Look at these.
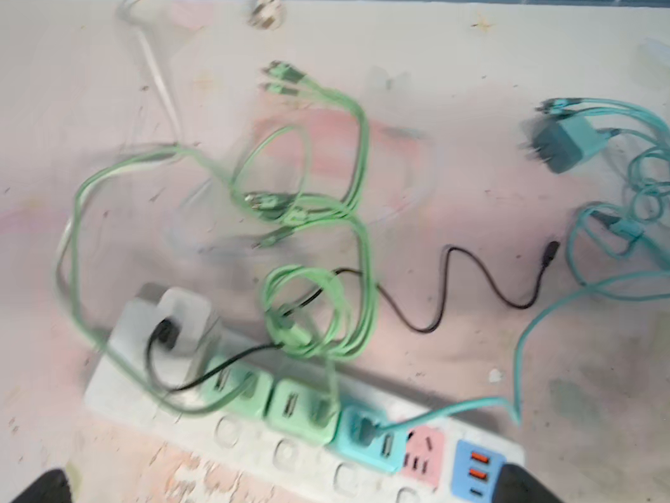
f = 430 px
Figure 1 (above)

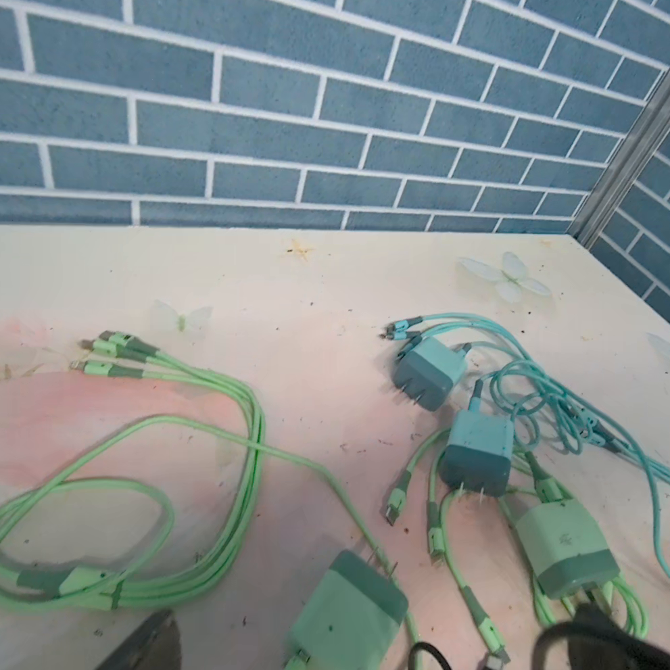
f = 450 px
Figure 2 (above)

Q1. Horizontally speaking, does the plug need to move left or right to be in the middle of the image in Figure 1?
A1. Left

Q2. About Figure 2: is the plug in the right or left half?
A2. Right

